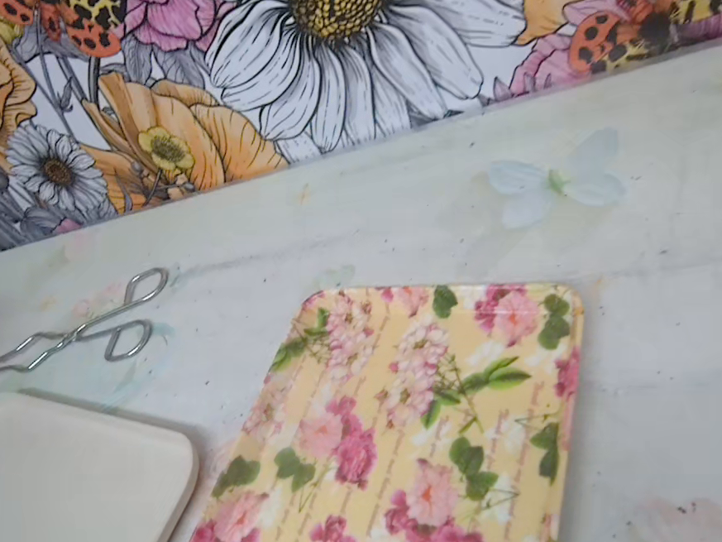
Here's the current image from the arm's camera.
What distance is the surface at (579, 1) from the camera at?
Around 483 millimetres
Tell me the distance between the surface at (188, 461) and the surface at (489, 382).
Around 217 millimetres
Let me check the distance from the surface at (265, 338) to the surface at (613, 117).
Around 327 millimetres
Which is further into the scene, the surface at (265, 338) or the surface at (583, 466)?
The surface at (265, 338)
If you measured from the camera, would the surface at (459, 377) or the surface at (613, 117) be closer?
The surface at (459, 377)
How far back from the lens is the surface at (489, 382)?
Around 330 millimetres
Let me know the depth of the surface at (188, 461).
Around 394 millimetres
